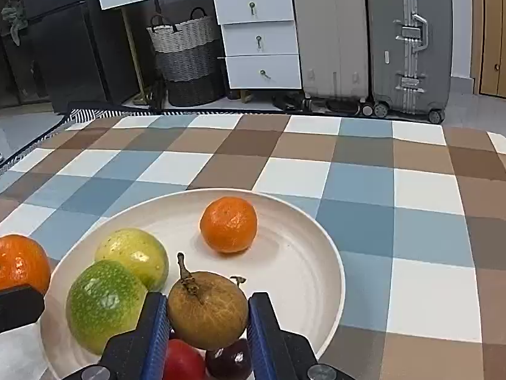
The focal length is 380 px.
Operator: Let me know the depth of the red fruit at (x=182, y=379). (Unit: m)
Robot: 0.173
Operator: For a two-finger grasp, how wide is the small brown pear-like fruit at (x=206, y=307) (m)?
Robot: 0.026
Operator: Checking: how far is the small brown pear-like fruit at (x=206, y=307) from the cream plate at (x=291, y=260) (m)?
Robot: 0.157
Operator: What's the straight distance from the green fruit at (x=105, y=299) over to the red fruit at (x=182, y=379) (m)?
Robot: 0.056
